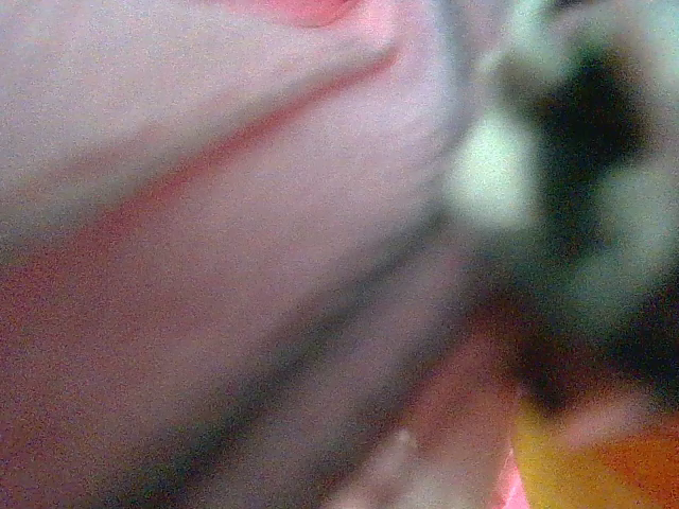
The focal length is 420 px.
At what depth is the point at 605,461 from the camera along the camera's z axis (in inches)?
2.45

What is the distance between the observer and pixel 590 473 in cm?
6.7
